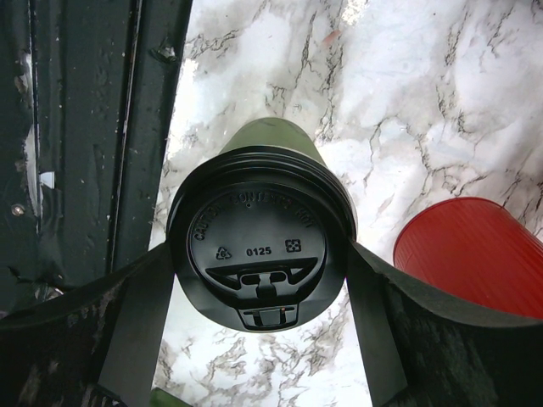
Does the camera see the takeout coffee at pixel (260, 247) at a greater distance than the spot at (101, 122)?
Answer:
no
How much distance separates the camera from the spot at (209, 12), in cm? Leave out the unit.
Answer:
21.2
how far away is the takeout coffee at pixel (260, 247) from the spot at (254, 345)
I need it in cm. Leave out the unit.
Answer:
26.4
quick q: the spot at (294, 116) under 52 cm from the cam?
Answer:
yes
